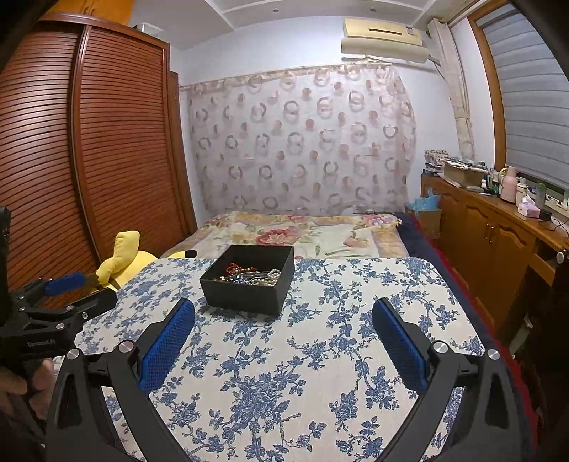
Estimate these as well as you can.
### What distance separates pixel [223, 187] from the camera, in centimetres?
Pixel [223, 187] sits 226.7cm from the camera.

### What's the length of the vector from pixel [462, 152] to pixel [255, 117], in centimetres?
In the real scene, pixel [462, 152] and pixel [255, 117] are separated by 206.4cm, point to point.

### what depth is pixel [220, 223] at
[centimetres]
The z-distance from the camera to pixel [220, 223] is 145.0cm.

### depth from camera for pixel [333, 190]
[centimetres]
In camera coordinates, pixel [333, 190] has a depth of 210.8cm.

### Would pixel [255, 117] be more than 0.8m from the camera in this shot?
Yes

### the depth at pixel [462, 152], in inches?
In camera coordinates, pixel [462, 152] has a depth of 55.8in.

